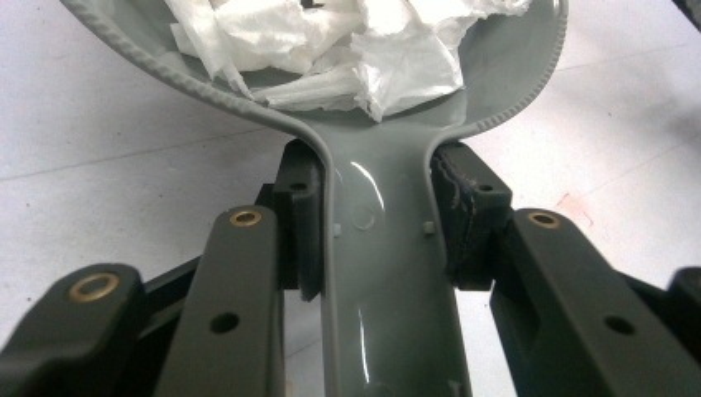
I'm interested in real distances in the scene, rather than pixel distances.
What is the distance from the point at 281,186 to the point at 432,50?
60 mm

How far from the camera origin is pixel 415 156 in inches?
3.68

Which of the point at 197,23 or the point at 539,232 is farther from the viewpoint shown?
the point at 197,23

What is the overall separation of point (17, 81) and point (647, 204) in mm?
348

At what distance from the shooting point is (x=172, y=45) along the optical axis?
0.097 metres

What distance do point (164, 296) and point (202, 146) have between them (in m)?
0.095

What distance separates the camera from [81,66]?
0.142 meters

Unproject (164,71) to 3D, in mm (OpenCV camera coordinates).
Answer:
(-38, -26, 74)

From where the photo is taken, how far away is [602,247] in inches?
8.21

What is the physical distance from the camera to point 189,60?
0.096 metres

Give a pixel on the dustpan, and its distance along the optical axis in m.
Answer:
(381, 273), 0.081 m

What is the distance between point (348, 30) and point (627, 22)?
0.414m

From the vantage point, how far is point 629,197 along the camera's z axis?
239 millimetres

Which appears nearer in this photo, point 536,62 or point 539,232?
point 539,232

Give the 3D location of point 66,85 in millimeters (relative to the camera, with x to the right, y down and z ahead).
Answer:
(-109, -44, 137)

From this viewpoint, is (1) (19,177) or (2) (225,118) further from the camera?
(2) (225,118)

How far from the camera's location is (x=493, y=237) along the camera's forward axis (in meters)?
0.077

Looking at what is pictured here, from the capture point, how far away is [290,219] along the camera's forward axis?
7.5cm
